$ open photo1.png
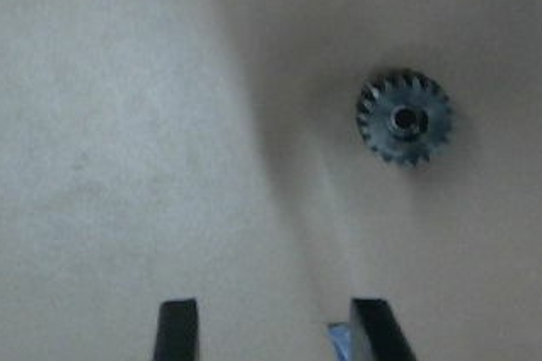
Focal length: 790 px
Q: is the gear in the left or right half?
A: right
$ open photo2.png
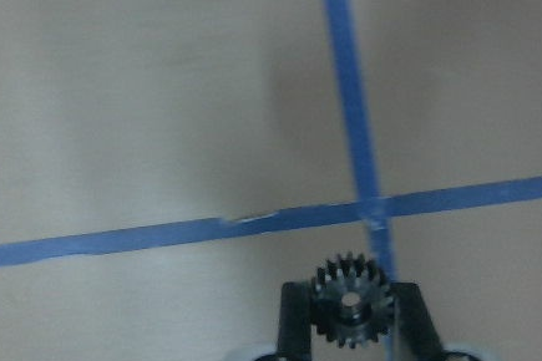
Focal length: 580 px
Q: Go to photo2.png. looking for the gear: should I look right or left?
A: right
